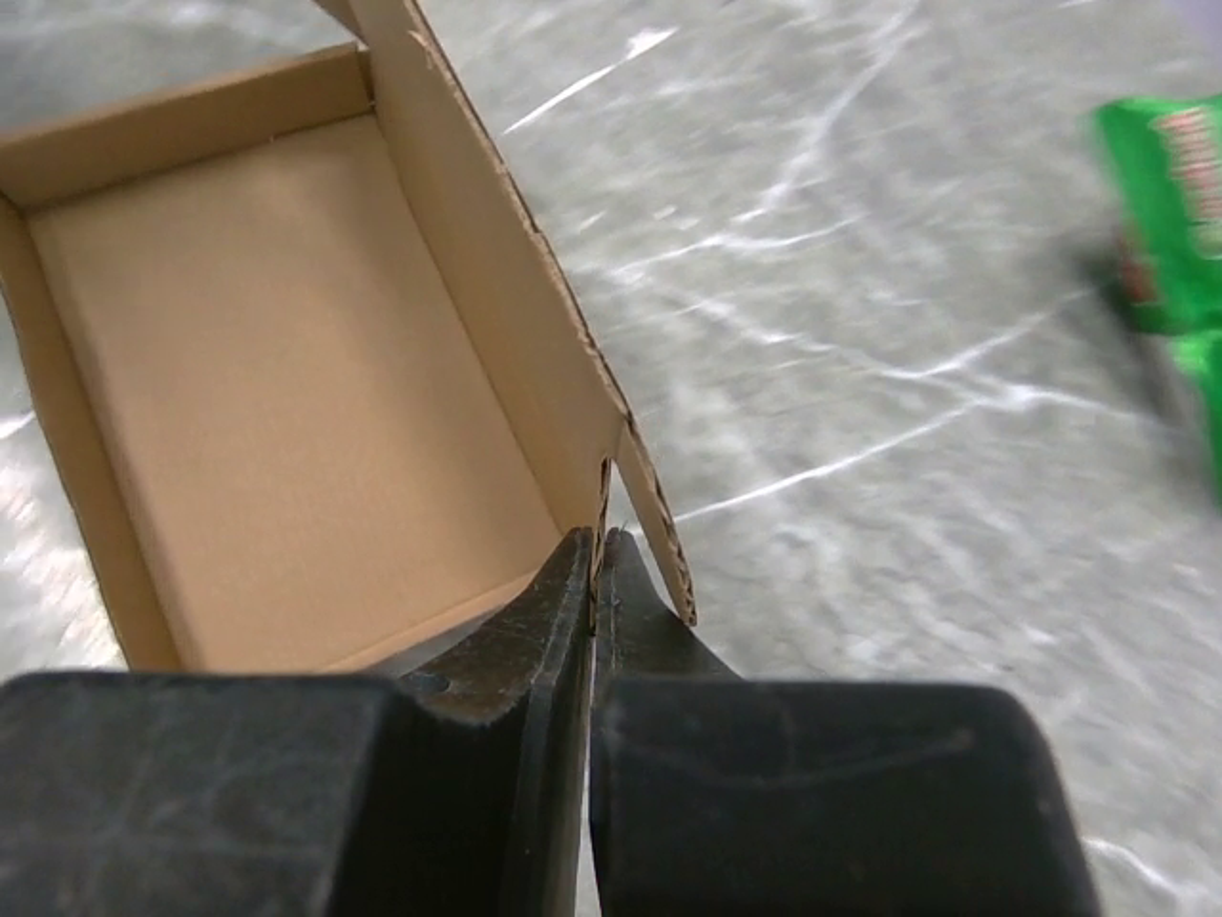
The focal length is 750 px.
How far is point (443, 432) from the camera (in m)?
0.267
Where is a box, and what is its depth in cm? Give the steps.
Location: (333, 409)
Edge pixels: (211, 82), (418, 641)
Size in pixels = sqrt((418 - 211)^2 + (641 - 82)^2) = 596 px
Actual size ≈ 20.3 cm
Distance from the camera = focal length * actual size / size in pixels = 750 * 20.3 / 596 = 25.5 cm
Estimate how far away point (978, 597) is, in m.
0.297
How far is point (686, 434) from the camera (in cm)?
29.1
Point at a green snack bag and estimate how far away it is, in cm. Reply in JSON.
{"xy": [1159, 142], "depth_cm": 27.7}
